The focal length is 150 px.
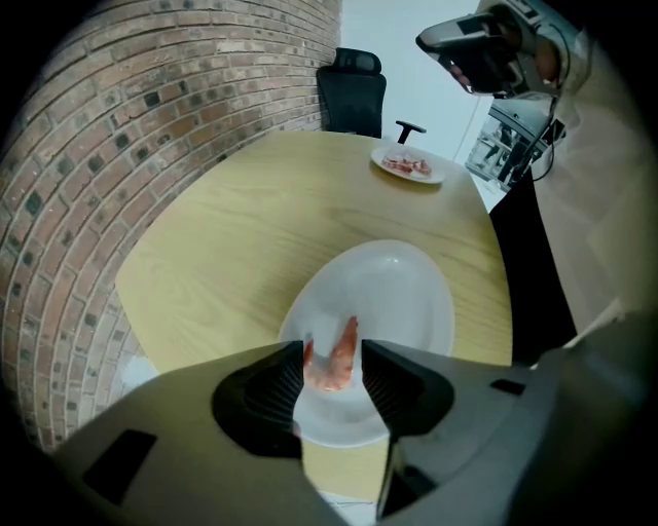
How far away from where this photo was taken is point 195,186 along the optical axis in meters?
0.253

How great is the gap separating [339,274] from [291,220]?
0.098 m

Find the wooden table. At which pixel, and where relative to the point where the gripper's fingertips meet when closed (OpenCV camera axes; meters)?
[258, 225], offset (-0.099, -0.102, 0.071)

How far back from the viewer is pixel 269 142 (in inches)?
13.75

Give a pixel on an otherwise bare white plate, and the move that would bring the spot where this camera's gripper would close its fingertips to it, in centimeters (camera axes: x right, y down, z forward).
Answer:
(403, 291), offset (5.8, -2.9, 2.2)

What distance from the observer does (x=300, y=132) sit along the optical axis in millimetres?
385

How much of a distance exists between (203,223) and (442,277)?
311mm

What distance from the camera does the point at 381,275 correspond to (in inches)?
5.49

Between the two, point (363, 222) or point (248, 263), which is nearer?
point (248, 263)

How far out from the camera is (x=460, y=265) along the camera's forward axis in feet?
0.483

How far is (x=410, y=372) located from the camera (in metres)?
0.051

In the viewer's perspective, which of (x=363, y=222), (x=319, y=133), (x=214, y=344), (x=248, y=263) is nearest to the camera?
(x=214, y=344)

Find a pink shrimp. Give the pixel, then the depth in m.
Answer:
[334,367], 0.116 m

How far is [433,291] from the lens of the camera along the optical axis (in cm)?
12.4

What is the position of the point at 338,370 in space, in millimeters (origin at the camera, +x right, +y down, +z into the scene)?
(6, 83, 108)

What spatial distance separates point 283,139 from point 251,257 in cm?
39.8

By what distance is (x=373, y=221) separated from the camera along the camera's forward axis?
0.181 metres

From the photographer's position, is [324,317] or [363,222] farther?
[363,222]

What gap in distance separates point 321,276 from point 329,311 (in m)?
0.030

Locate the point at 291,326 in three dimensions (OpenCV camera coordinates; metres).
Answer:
(-0.029, 0.045, 0.108)
